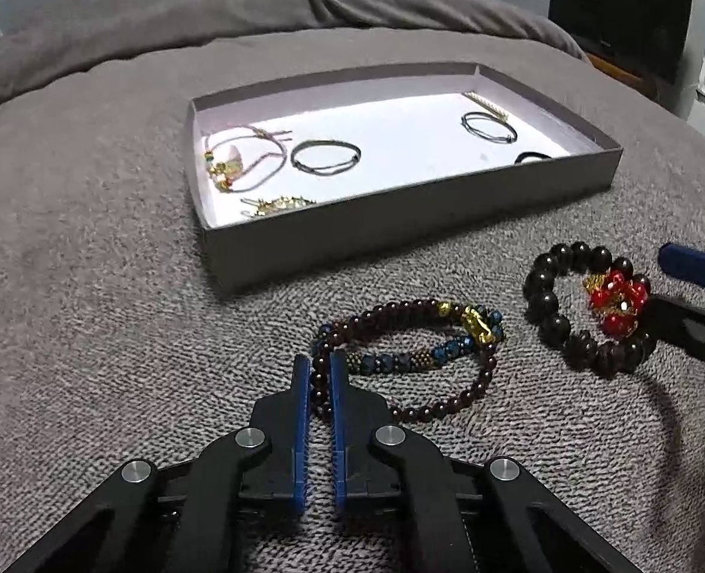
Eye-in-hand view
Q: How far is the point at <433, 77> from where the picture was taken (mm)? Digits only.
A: 317
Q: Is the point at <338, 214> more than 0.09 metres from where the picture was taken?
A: yes
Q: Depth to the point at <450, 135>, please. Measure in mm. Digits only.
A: 269
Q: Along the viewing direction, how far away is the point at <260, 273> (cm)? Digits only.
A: 15.8
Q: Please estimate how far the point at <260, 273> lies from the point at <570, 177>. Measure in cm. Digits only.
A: 19.6
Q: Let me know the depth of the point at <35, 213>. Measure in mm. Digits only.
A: 197
